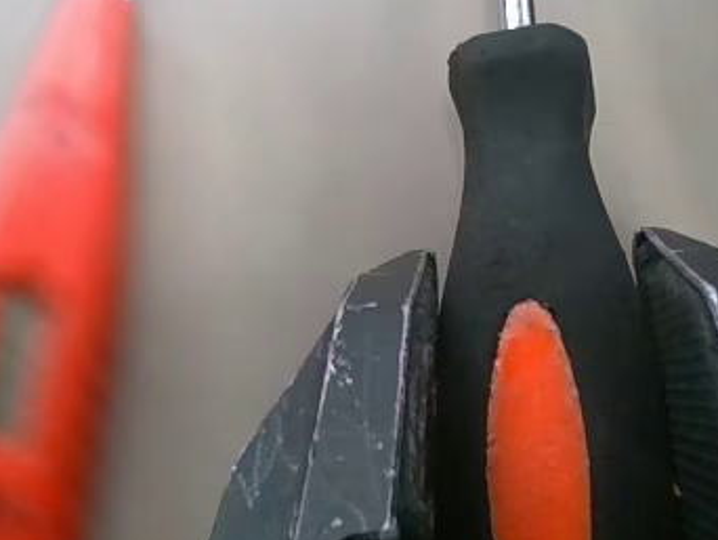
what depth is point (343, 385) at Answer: Point (343, 385) sits about 2.8 inches away.
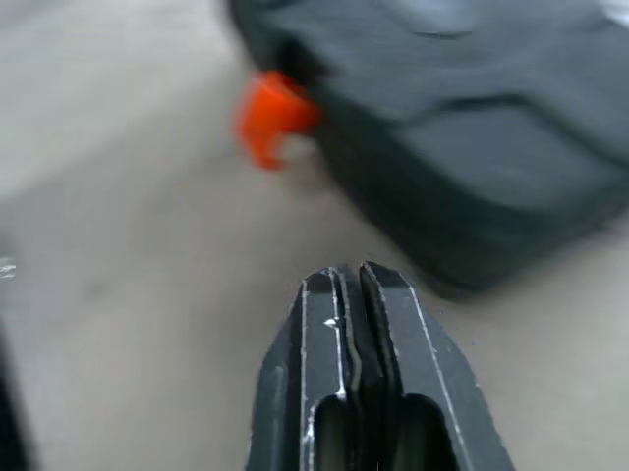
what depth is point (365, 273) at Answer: Point (365, 273) sits about 3.2 inches away.
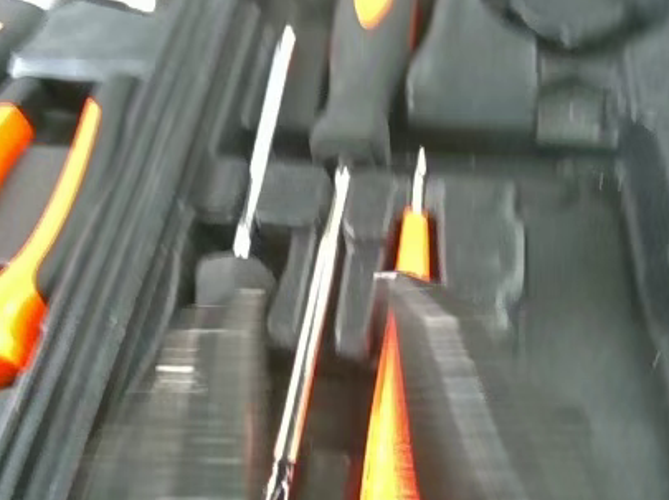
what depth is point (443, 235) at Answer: Point (443, 235) sits about 6.0 inches away.
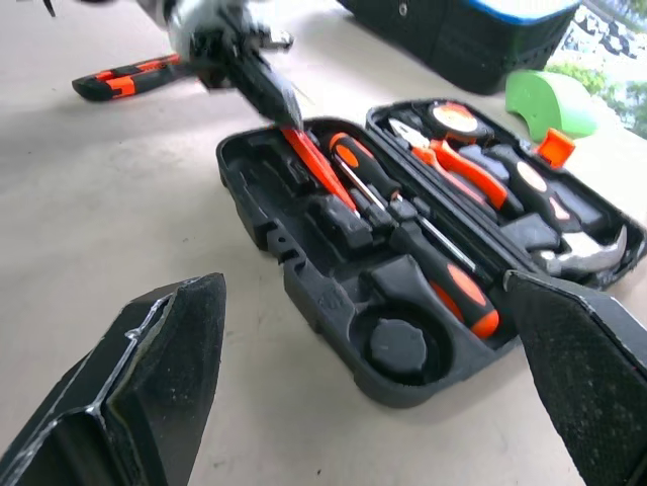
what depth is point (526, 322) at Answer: Point (526, 322) sits about 3.6 inches away.
